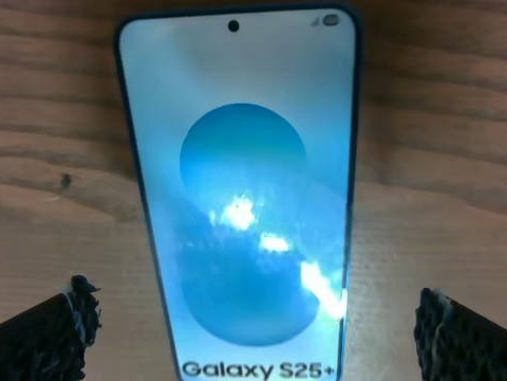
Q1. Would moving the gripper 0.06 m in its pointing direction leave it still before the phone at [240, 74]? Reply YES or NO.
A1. NO

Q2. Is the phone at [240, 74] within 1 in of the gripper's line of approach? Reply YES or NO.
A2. NO

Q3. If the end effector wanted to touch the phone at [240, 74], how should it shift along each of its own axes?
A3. 0.005 m to the left, 0.058 m up, 0.037 m forward

